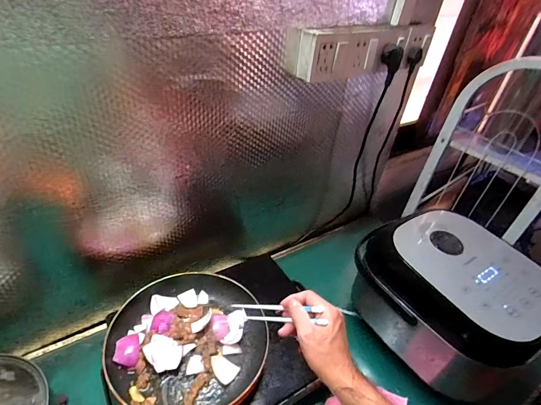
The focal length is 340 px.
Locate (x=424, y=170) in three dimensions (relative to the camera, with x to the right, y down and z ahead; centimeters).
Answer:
(47.8, -9.9, 105.2)

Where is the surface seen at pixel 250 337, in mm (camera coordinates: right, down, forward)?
(-40, 265, 657)

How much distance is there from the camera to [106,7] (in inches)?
16.82

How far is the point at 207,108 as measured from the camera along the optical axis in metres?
0.597

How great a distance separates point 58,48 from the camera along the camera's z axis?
42.7 cm

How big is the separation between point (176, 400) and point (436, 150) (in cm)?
91.8

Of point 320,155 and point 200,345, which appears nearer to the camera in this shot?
point 200,345

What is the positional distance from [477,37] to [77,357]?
1332 millimetres

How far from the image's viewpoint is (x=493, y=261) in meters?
0.659

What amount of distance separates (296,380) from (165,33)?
24.47 inches

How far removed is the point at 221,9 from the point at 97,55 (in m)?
0.200

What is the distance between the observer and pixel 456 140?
962 mm

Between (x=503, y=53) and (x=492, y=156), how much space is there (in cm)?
39.9

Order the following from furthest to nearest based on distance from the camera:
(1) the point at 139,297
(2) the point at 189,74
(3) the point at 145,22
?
(1) the point at 139,297
(2) the point at 189,74
(3) the point at 145,22

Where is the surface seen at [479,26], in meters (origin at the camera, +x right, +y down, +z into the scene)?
(0.614, -0.519, 0.998)

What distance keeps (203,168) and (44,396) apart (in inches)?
17.47

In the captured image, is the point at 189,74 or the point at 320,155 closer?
the point at 189,74

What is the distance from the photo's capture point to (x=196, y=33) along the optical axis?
51.4 centimetres

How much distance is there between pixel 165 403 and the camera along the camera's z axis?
549 mm

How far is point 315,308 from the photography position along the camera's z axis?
0.467 metres

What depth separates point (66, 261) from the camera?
699 mm

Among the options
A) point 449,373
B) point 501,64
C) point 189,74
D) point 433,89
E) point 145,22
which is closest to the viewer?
point 145,22

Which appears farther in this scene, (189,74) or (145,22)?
(189,74)
